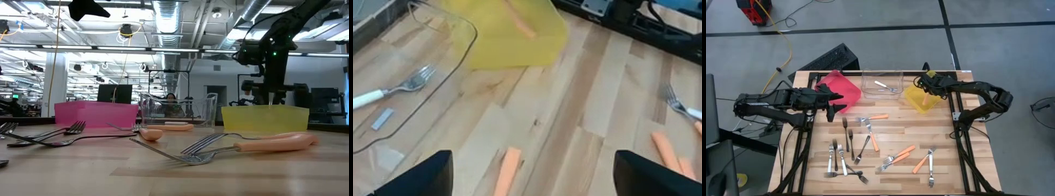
**How far does the pale-handled fork near (361, 103) sit to either side of the jaws? Round it.**
Left 20 centimetres

**Compute the depth of the pale-handled fork near (361, 103) in camera coordinates. Round it.**
46 centimetres

